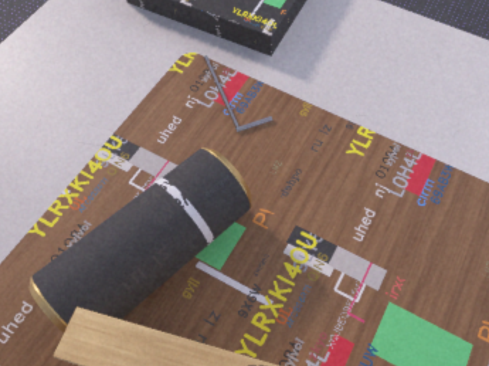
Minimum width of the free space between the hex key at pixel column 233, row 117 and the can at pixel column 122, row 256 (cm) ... 4.4
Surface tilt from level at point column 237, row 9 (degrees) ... 0
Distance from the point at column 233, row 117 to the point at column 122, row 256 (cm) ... 15.0
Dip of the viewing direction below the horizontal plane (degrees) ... 62
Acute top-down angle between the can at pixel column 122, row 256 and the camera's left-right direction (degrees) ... 42
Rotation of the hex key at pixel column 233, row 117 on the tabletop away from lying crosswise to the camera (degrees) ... 69
